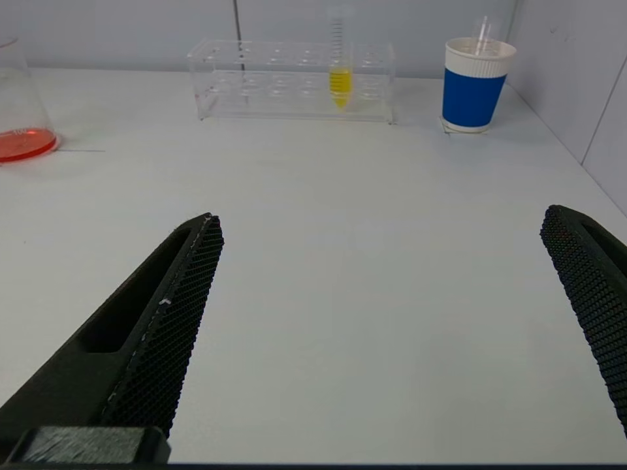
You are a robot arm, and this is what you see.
Q: From the image, estimate how long the blue paper cup really is. (Unit: centimetres) Round it.
A: 9
Q: How wide do my fingers need to spread to hold the blue paper cup (centimetres)? Round it.
A: 6
Q: Checking: how far is the blue paper cup from my camera right now (centimetres)? Round it.
A: 45
